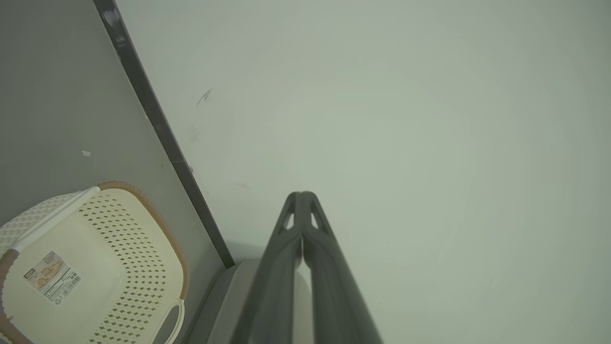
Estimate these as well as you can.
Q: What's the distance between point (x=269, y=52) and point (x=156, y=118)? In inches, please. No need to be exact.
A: I get 14 inches.
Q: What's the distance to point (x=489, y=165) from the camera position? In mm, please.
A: It's about 489 millimetres away.
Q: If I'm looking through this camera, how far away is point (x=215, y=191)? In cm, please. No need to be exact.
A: I'd say 71 centimetres.
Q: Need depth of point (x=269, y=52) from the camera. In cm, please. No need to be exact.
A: Approximately 47 centimetres.
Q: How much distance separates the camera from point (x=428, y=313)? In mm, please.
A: It's about 764 millimetres away.
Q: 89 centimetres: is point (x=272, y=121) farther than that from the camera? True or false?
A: false
